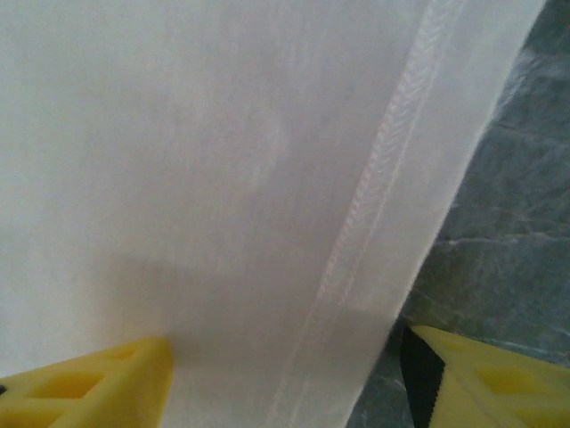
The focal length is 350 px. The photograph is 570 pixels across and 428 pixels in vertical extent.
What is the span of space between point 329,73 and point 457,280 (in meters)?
0.06

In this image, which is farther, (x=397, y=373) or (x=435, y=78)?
(x=397, y=373)

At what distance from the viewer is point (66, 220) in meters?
0.09

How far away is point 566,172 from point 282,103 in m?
0.07

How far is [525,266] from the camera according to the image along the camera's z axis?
87 millimetres

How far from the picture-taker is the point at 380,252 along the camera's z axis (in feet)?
0.29

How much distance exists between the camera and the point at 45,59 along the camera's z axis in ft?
0.26

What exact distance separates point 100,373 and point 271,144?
60 mm

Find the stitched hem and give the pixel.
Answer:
(373, 223)

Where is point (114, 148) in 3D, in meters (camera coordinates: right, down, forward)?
(-0.040, -0.016, 0.084)

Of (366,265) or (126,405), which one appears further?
(366,265)

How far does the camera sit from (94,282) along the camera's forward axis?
0.09 m

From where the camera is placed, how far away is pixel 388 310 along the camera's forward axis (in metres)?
0.09

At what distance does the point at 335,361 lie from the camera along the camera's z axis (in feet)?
0.32

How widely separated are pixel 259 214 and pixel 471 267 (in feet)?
0.18

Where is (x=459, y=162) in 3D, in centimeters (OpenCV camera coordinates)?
(4.2, -1.2, 8.1)

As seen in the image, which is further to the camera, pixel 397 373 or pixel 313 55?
pixel 397 373

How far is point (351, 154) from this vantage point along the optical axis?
8.2 centimetres
